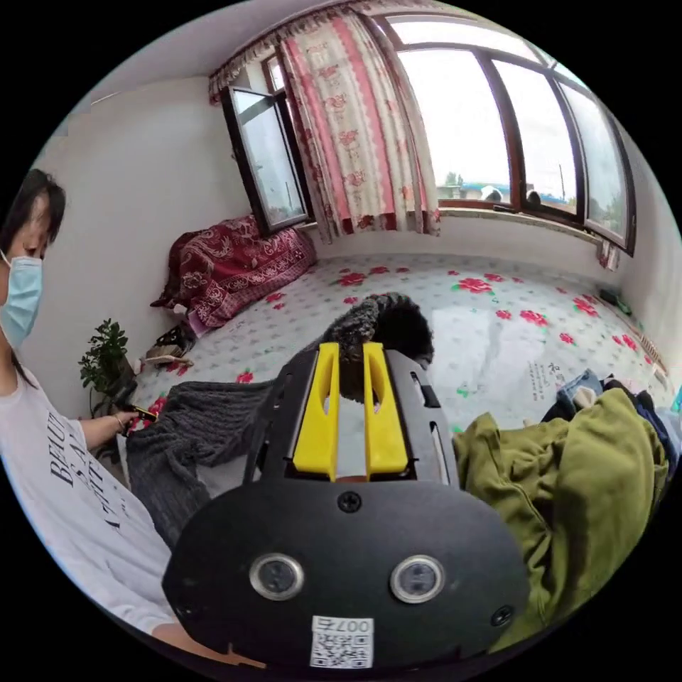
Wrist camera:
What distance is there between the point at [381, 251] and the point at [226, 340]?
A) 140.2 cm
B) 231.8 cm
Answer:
A)
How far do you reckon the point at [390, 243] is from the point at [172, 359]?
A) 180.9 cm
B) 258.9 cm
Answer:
A)
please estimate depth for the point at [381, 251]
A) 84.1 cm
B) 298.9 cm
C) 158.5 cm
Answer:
C)
